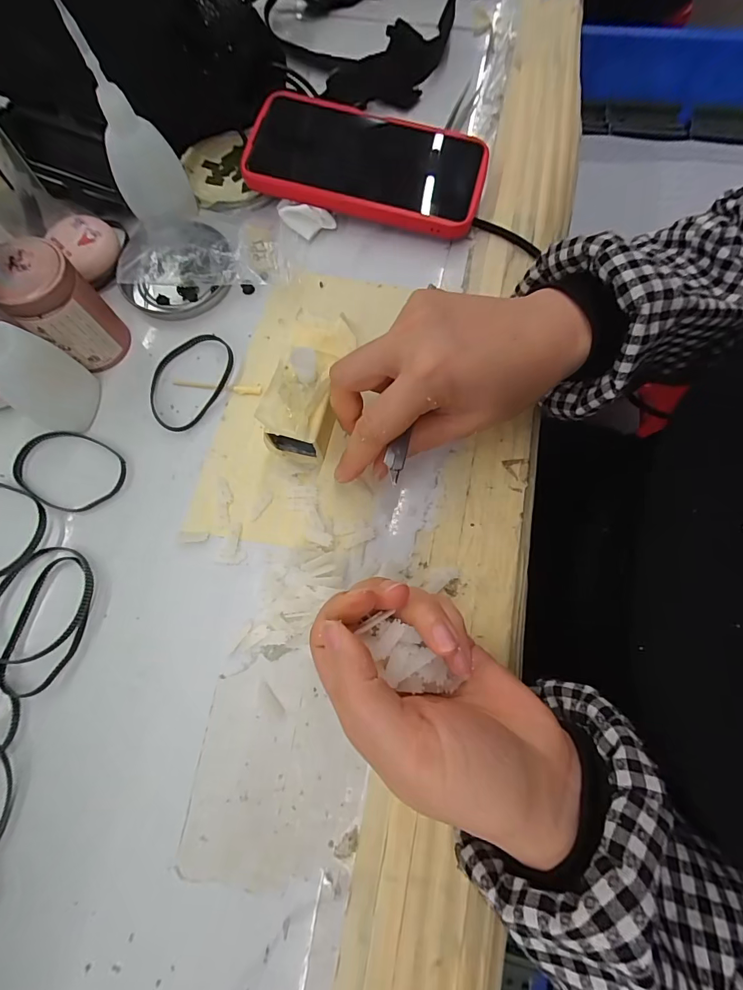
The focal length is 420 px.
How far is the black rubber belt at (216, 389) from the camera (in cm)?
27.4
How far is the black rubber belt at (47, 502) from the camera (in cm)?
25.4
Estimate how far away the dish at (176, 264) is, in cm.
28.7
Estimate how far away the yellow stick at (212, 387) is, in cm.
27.2
